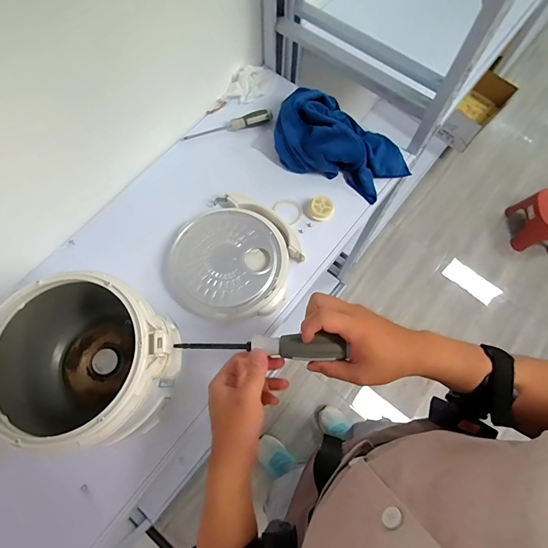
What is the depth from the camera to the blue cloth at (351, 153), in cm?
67.4
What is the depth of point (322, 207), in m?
0.63
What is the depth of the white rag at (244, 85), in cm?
73.7
